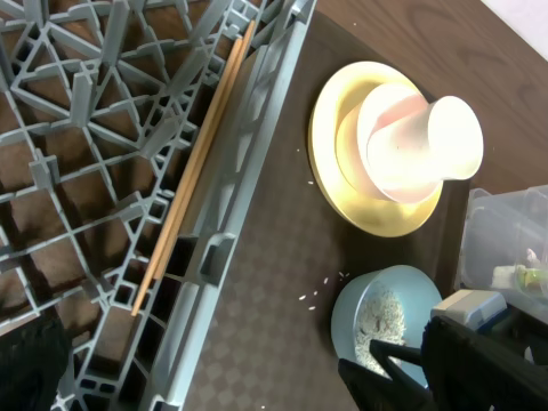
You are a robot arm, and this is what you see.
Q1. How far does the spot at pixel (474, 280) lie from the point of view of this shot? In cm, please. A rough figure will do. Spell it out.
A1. Forty-six centimetres.

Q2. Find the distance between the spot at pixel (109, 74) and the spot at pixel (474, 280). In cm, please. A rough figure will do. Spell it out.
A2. Forty-five centimetres.

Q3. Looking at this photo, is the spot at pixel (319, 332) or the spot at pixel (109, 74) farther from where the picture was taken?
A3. The spot at pixel (319, 332).

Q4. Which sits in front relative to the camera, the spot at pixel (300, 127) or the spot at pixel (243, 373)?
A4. The spot at pixel (243, 373).

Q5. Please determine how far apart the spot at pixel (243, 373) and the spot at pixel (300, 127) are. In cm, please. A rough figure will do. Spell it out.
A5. Twenty-three centimetres.

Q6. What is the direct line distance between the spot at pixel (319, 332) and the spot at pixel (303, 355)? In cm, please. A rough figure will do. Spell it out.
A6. Three centimetres.

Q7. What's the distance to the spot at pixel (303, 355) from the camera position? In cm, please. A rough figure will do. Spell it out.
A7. Thirty-five centimetres.

